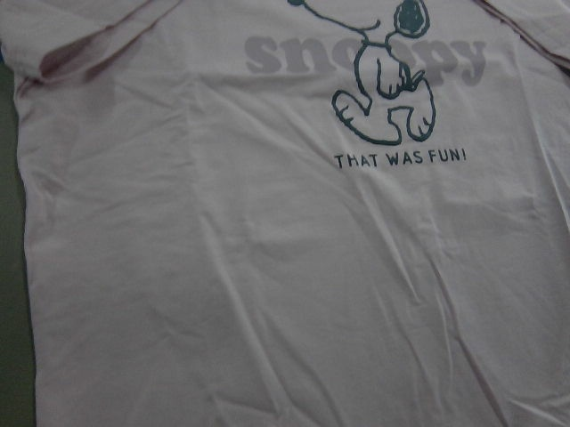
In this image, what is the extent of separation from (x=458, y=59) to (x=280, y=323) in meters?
0.26

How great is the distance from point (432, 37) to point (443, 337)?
0.24 metres

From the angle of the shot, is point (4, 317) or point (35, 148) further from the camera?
point (35, 148)

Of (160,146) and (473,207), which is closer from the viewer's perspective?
(160,146)

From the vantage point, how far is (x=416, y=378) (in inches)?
10.68

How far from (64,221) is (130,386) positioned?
0.333 feet

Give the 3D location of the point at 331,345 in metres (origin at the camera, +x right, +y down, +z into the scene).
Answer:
(0.029, 0.082, 0.262)

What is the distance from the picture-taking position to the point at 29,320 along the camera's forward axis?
0.23m

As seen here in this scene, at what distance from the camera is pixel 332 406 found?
0.831 feet

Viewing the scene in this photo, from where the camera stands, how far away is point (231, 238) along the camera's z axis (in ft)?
0.86

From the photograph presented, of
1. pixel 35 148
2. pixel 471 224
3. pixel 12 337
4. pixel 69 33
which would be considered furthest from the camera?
pixel 471 224

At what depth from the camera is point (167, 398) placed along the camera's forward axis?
0.23m

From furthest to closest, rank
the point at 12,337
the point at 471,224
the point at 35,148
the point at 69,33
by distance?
the point at 471,224 → the point at 69,33 → the point at 35,148 → the point at 12,337

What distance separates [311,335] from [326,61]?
0.653ft

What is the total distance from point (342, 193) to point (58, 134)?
0.18 m

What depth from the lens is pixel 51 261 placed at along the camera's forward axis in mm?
233

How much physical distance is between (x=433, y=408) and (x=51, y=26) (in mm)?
351

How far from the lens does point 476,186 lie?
318 millimetres

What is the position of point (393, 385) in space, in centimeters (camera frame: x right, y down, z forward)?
(6.9, 10.9, 26.6)

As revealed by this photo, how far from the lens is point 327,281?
27.1 cm

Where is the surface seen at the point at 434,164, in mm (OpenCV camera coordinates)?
(113, -39, 314)

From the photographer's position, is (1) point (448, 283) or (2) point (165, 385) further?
(1) point (448, 283)

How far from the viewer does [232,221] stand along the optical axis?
0.867 ft
